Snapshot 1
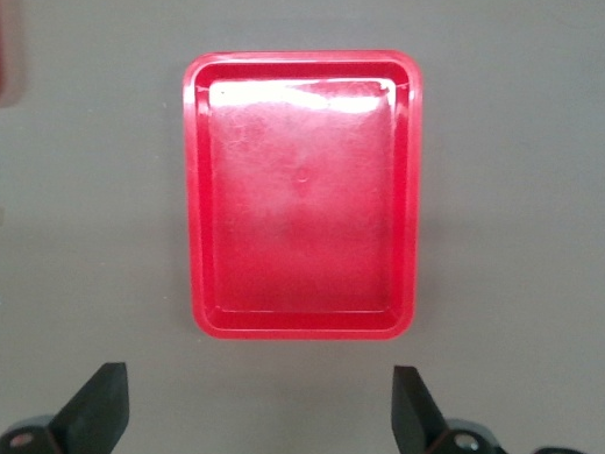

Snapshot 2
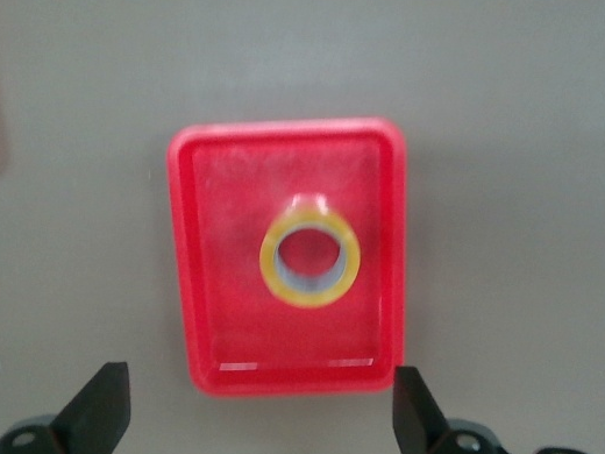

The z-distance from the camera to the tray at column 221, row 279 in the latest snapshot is 559 mm.
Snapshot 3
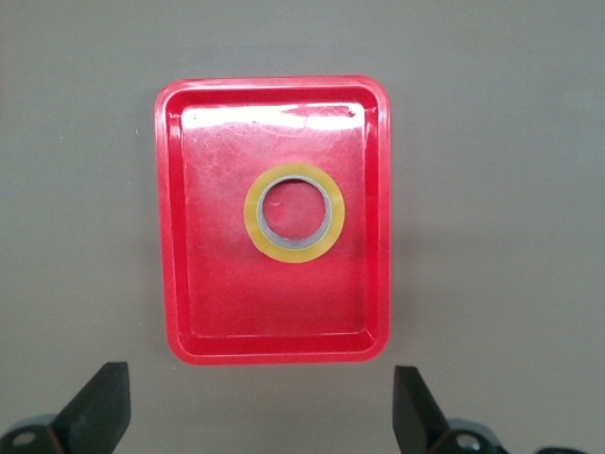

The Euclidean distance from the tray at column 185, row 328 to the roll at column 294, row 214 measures 191 mm.
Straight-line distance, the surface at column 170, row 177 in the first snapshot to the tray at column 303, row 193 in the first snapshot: 162 mm.
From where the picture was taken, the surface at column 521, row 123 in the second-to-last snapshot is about 515 mm away.
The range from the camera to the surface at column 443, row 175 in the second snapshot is 529 mm.
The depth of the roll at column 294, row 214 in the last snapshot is 545 mm.
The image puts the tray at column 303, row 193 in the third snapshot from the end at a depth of 541 mm.
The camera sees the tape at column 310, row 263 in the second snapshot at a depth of 554 mm.
